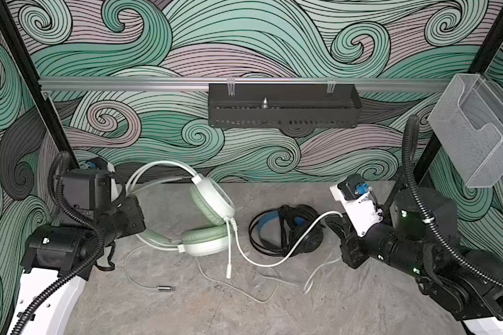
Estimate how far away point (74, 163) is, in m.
1.20
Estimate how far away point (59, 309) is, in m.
0.42
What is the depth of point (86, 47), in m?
0.92
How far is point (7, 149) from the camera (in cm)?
88.2
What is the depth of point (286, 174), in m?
1.26
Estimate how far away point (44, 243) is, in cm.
44.6
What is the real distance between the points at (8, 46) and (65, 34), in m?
0.14
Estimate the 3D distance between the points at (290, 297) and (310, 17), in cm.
73.0
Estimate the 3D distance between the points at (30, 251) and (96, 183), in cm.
12.7
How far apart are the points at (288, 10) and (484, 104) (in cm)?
55.6
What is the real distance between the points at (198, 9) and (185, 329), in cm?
80.4
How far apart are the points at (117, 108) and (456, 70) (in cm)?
99.0
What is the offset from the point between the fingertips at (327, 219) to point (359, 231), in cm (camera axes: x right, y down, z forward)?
2.1, 1.7, -10.3
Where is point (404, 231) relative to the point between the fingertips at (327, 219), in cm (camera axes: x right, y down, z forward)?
5.1, 1.3, -18.4
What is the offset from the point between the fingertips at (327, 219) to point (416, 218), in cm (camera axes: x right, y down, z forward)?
5.5, -0.4, -20.5
